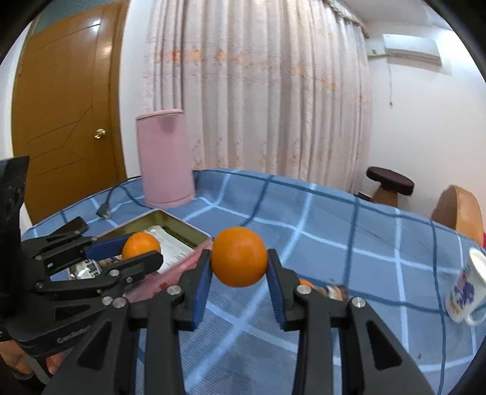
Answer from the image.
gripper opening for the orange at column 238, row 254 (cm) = 3
